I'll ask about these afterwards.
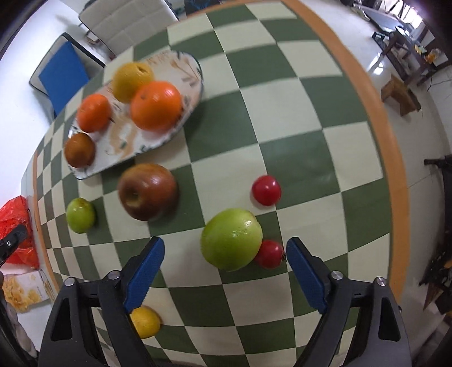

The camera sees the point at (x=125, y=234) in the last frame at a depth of 221 millimeters.
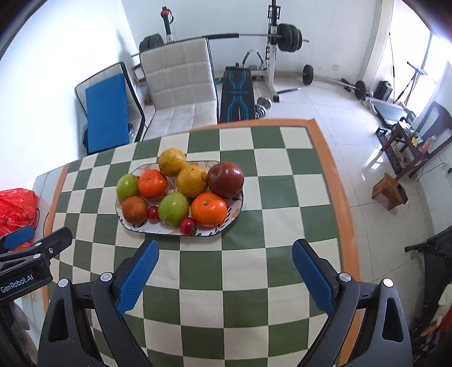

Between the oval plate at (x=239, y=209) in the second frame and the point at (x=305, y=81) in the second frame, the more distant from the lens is the point at (x=305, y=81) in the second frame.
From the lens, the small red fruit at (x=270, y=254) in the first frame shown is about 162 millimeters away.
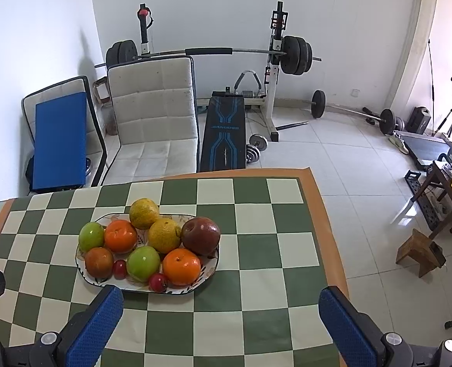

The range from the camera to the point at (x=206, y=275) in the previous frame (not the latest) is 291 millimeters.
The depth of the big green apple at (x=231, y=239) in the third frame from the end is 144 millimeters.
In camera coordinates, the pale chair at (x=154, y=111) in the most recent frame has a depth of 1070 millimeters.
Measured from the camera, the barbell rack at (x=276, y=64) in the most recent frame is 1735 millimeters away.
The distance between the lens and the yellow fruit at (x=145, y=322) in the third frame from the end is 176 millimeters.
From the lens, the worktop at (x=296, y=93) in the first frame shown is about 176 millimeters away.
